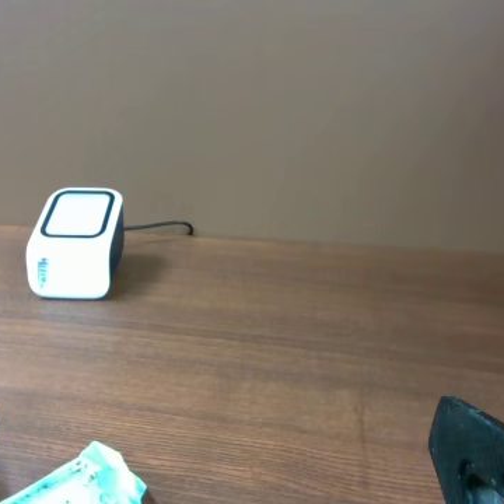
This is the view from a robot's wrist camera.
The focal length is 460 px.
If you push the white barcode scanner sideways from its left side, as seen from the camera, does it move toward the gripper or away from the gripper?
Answer:
toward the gripper
If someone wants to set a spoon beside the packet at (94, 480) on the side opposite the gripper, which side, left or right, in the camera's view should they use?
Answer:
left
Which of the white barcode scanner or the packet at (94, 480) sits with a smaller gap to the image's lower border?
Answer:
the packet
Does the white barcode scanner fail to be farther from the lens than the packet at (94, 480)?
Answer:
no
Were the two exactly the same model, which would appear tinier in this gripper's view, the packet at (94, 480) or the white barcode scanner?
Answer:
the white barcode scanner
If I tell the robot to shift its gripper rightward in the camera frame, will that help it reach the white barcode scanner?
Answer:
no
